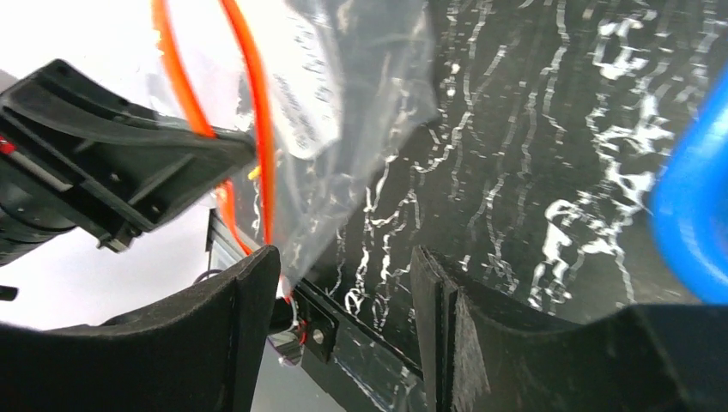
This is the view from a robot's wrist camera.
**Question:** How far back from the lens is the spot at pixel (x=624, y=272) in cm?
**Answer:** 26.1 centimetres.

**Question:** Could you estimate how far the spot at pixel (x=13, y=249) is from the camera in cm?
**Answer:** 23.9 centimetres.

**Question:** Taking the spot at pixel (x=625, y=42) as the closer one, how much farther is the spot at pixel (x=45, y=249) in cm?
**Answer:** 32.3 centimetres.

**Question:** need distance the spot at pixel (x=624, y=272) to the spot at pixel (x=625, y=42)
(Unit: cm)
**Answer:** 16.1 centimetres.

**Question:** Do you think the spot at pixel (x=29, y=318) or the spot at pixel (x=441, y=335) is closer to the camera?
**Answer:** The spot at pixel (x=441, y=335).

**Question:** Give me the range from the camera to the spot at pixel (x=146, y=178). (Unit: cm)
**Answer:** 22.0 centimetres.

